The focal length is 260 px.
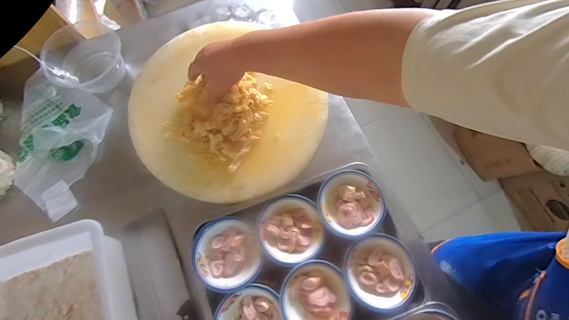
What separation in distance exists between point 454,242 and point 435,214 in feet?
2.84

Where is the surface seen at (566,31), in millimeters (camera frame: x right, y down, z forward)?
(173, -79, 162)

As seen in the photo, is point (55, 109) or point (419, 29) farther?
point (55, 109)

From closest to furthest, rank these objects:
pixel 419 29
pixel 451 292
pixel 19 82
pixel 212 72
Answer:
pixel 419 29 → pixel 212 72 → pixel 451 292 → pixel 19 82

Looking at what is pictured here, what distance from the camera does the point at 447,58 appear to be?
216mm

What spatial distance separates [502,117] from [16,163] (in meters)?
0.82

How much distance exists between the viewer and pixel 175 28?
2.197 feet

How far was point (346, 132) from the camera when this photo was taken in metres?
0.60

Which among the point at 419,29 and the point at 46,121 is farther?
the point at 46,121

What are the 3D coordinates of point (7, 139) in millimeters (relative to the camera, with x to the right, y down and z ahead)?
(-631, -46, 602)

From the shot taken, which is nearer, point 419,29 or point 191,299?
point 419,29

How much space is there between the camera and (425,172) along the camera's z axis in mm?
1381

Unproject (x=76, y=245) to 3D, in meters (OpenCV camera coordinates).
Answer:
(-0.359, 0.147, 0.456)

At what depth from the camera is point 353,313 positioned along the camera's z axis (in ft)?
1.51

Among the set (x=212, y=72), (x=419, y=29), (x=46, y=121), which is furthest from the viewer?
(x=46, y=121)

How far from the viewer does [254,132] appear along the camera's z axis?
20.70 inches

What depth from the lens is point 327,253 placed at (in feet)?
1.71

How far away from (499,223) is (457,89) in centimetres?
142.7

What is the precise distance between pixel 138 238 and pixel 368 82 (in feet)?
1.78

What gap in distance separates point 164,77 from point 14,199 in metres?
0.39

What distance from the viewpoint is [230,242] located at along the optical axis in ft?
1.62

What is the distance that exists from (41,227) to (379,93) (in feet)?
2.25

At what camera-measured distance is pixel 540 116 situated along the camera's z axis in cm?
17.8
